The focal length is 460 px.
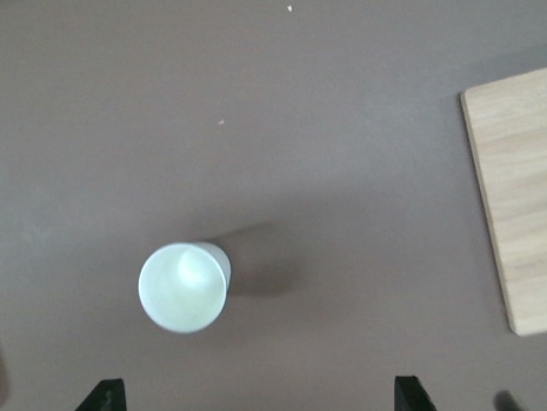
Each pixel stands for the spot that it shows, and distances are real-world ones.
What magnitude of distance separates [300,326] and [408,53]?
0.286m

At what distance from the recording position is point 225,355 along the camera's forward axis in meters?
0.473

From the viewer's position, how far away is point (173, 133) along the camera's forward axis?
1.520 feet

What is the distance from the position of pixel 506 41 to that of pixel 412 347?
0.996ft

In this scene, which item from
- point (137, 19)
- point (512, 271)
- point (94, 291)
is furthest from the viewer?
point (94, 291)

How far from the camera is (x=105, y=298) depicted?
488 millimetres

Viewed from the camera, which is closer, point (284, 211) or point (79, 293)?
point (284, 211)

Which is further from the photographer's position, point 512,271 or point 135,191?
point 135,191

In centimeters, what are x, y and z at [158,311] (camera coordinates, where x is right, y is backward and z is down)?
(-10.0, -39.5, 9.2)

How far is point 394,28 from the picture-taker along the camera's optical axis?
0.425 meters

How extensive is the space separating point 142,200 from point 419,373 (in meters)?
0.331

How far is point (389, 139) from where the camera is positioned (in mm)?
434

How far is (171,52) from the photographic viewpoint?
0.457 metres

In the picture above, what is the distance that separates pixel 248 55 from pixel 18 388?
1.443ft

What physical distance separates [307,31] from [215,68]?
3.77 inches

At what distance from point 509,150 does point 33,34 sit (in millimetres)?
481

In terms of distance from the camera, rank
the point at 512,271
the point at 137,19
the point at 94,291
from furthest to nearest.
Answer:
the point at 94,291, the point at 137,19, the point at 512,271

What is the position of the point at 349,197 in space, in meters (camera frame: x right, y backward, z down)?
(0.075, -0.443, -0.008)

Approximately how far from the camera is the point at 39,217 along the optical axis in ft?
1.609

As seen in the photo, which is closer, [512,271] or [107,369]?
[512,271]

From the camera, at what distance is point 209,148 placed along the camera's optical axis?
46.0cm

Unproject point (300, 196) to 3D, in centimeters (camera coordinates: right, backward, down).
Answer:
(2.7, -45.0, -0.9)

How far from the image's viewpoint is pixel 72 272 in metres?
0.491
